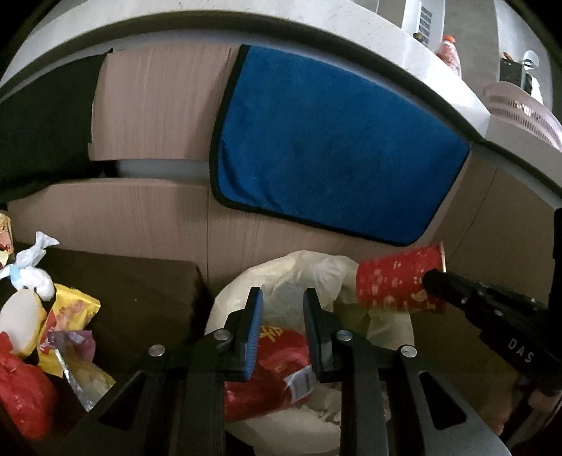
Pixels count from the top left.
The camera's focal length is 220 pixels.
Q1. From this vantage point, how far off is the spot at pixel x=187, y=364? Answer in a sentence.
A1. The camera sees the spot at pixel x=187, y=364 at a depth of 6.3 centimeters.

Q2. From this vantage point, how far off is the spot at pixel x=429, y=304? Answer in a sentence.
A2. The camera sees the spot at pixel x=429, y=304 at a depth of 13.4 centimeters.

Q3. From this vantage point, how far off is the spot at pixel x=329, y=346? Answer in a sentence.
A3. The camera sees the spot at pixel x=329, y=346 at a depth of 7.4 centimeters.

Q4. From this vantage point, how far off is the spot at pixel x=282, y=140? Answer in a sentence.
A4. The camera sees the spot at pixel x=282, y=140 at a depth of 20.0 centimeters.

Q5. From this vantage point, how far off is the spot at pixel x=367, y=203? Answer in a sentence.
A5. The camera sees the spot at pixel x=367, y=203 at a depth of 26.7 centimeters.

